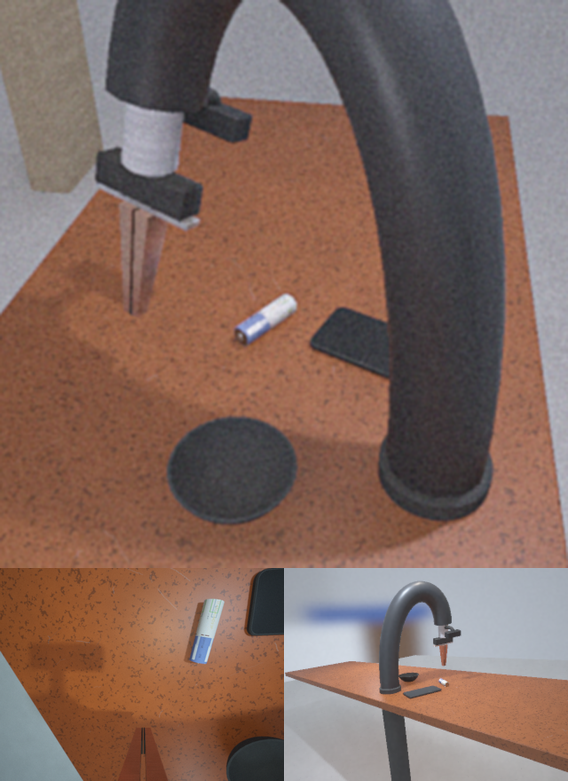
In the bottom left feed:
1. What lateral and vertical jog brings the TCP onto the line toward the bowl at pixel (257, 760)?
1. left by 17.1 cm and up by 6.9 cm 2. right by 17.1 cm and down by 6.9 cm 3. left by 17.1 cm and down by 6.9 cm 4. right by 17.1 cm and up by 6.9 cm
2
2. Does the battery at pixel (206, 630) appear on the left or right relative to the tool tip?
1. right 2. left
1
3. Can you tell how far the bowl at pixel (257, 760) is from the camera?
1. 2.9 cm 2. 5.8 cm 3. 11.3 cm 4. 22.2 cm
4
